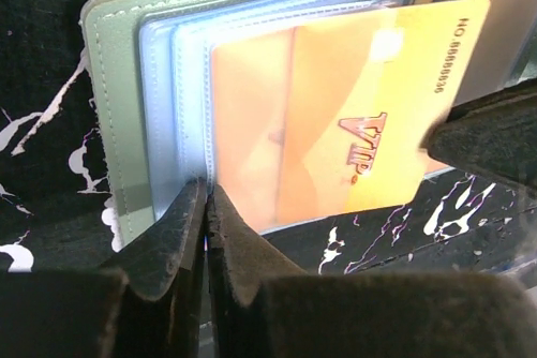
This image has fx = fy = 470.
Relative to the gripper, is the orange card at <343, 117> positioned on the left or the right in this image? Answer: right
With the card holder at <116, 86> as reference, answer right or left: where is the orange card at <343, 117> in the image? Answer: right
